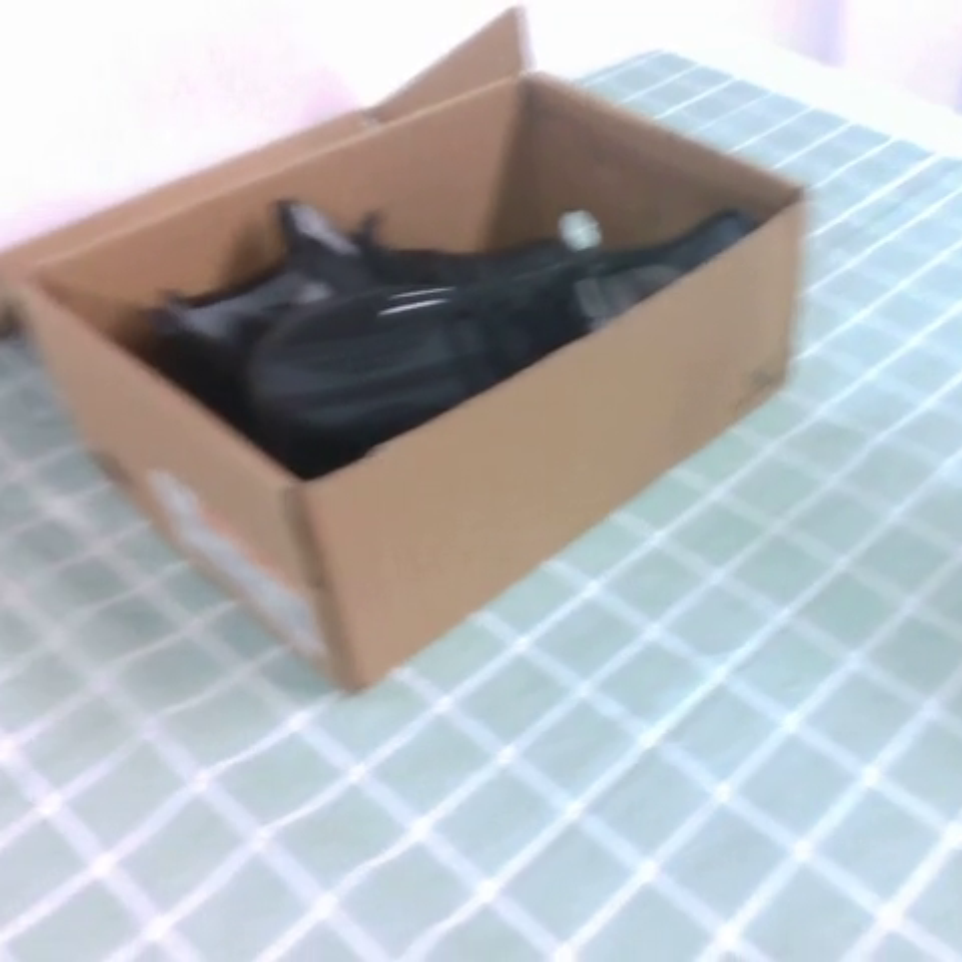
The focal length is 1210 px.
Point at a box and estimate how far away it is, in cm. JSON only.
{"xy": [367, 560], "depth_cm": 47.5}
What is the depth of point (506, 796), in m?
0.481
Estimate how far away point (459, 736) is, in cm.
50.1
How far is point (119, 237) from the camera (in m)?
0.583
